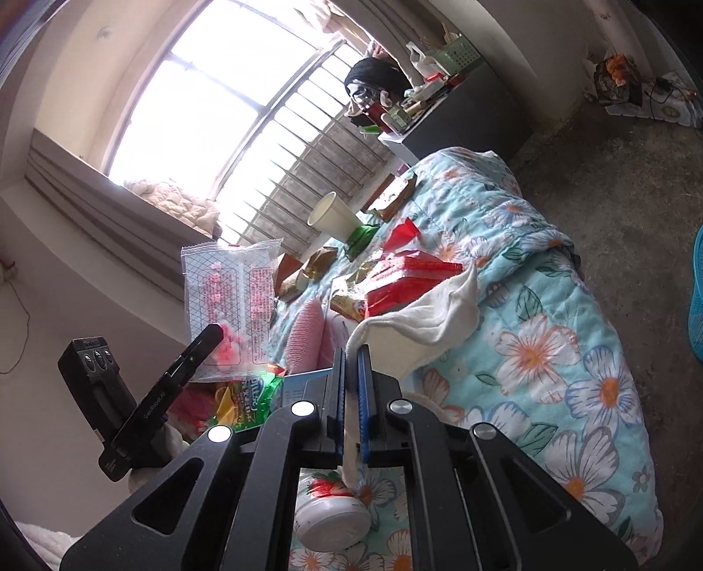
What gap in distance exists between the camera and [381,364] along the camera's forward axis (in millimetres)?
136

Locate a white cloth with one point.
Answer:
[422, 321]

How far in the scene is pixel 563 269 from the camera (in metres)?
0.169

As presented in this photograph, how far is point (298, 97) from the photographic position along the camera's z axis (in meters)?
1.789

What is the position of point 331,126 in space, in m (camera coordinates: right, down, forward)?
(-0.140, -1.377, 1.973)

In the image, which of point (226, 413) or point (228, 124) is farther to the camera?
point (228, 124)

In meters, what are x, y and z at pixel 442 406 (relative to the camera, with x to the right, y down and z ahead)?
(0.077, 0.095, 0.197)

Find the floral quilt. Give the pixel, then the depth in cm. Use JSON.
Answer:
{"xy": [571, 352], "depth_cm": 13.2}

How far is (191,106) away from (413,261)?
8.647ft

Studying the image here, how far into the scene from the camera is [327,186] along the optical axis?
2283mm

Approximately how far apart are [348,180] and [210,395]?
6.636ft

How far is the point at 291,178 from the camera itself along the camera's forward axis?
220.1 centimetres

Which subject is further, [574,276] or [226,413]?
[226,413]

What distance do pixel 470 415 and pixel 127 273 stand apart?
1709mm

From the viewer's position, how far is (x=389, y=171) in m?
1.984

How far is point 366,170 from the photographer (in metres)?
2.235

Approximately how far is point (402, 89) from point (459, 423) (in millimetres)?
1517

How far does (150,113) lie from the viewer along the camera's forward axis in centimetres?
161.7
